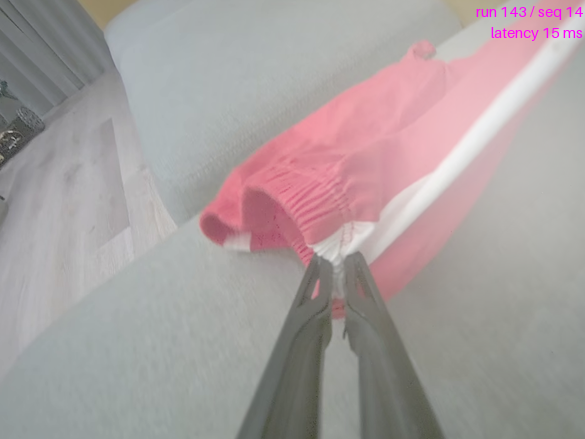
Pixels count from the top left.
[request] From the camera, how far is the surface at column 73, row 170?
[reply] ~1.7 m.
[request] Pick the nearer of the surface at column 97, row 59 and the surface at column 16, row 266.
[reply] The surface at column 16, row 266.
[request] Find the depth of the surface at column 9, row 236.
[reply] ~1.5 m.
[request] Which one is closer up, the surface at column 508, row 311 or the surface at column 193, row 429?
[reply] The surface at column 508, row 311.
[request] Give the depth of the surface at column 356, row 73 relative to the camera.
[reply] ~0.4 m.
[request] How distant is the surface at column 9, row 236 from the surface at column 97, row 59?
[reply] ~2.1 m.
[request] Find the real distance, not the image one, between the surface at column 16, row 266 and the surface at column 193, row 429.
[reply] ~1.5 m.
